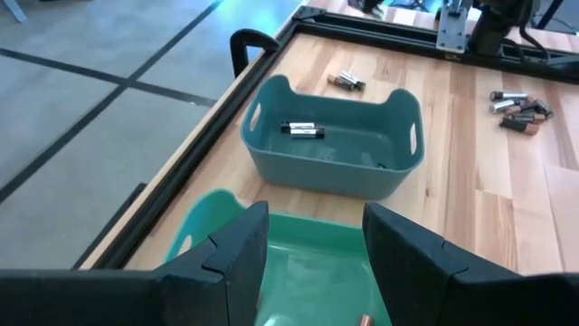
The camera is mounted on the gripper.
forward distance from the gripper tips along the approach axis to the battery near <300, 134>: 32.4 centimeters
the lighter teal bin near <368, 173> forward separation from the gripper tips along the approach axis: 19.2 centimeters
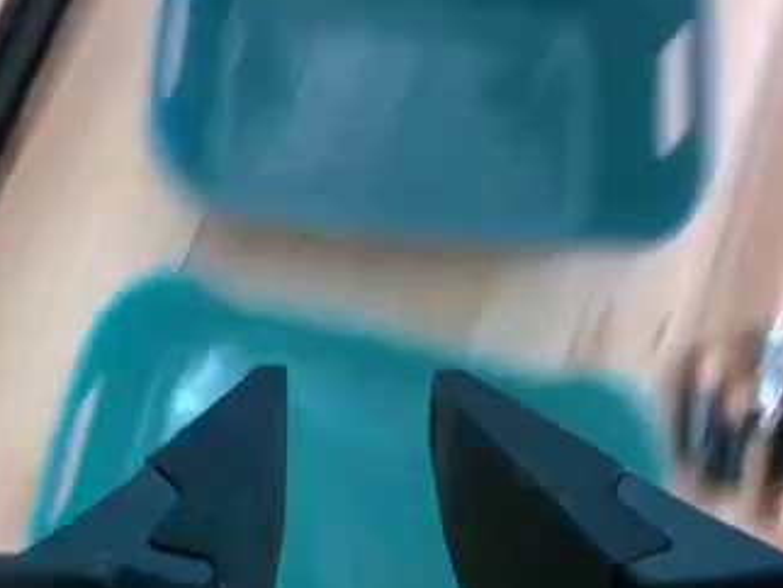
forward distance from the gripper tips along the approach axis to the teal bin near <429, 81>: 27.7 centimeters
